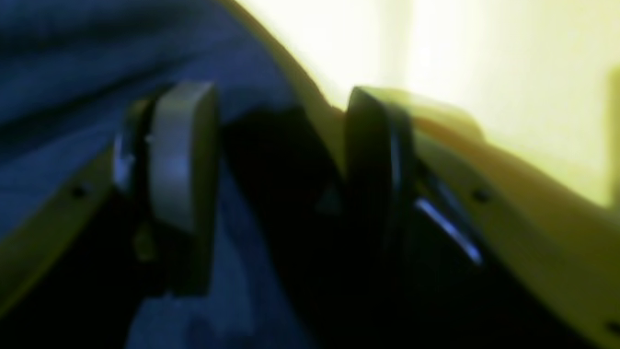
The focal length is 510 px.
<question>Compared with the spot at pixel (491,198), is the spot at pixel (312,59) farther from the camera?
1. Yes
2. No</question>
<answer>1</answer>
<question>Which one is closer up, the spot at pixel (441,50) or the spot at pixel (30,110)?
1. the spot at pixel (441,50)
2. the spot at pixel (30,110)</question>
<answer>1</answer>
<question>How far do you reckon the spot at pixel (491,198) is from the spot at pixel (75,71)?
1. 112mm
2. 67mm</question>
<answer>1</answer>
<question>Work out how far the spot at pixel (419,3) is from the camera's viewpoint.
1. 63mm
2. 116mm
3. 213mm</question>
<answer>2</answer>
